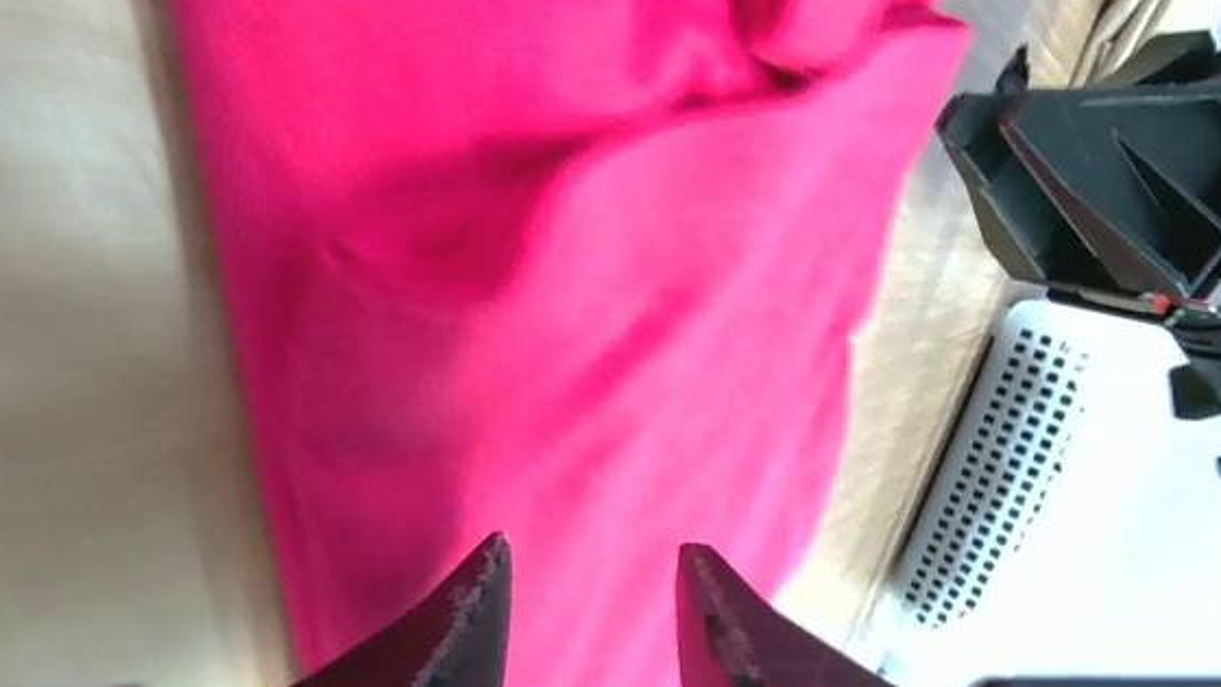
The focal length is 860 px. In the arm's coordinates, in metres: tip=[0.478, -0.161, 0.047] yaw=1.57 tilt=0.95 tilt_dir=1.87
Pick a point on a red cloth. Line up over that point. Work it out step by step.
Red cloth: pixel (554, 177)
Spot straight below the gripper: (495, 498)
Error right in the image ≈ 0.018 m
Error up in the image ≈ 0.056 m
Image right, in the arm's axes = (cos(yaw), sin(yaw)) = (cos(1.57), sin(1.57)) = (0.001, 1.000)
Image up, in the arm's axes = (-sin(yaw), cos(yaw)) = (-1.000, 0.001)
Move = error right * image right + error up * image up = 0.018 * (0.001, 1.000) + 0.056 * (-1.000, 0.001) = (-0.056, 0.018) m
Goal = tip + move = (0.478, -0.161) + (-0.056, 0.018) = (0.422, -0.143) m
Length of the move = sqrt((-0.056)^2 + 0.018^2) = 0.059 m
Lined up to begin with (within 0.02 m)? 0.059 >= 0.02, so no
